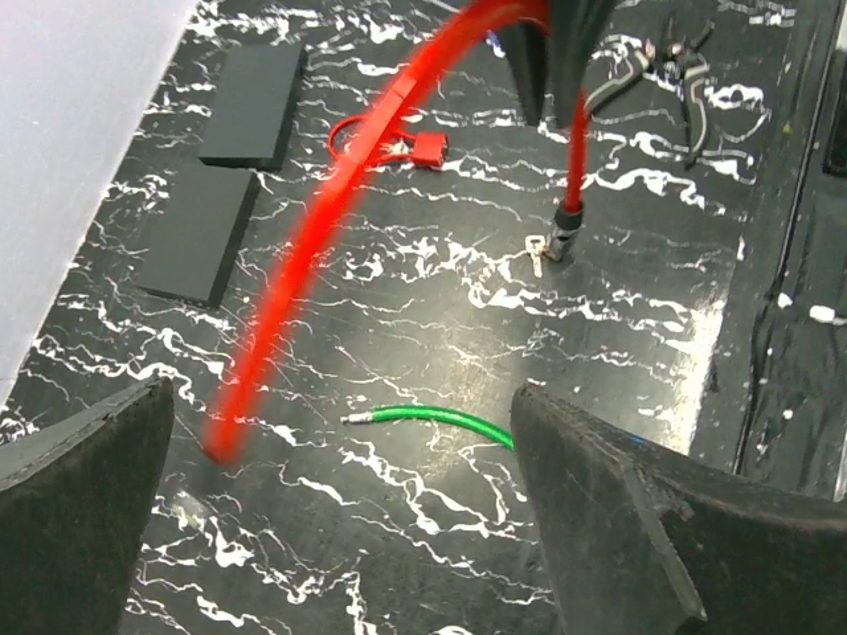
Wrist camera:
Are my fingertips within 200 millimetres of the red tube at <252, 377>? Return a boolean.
True
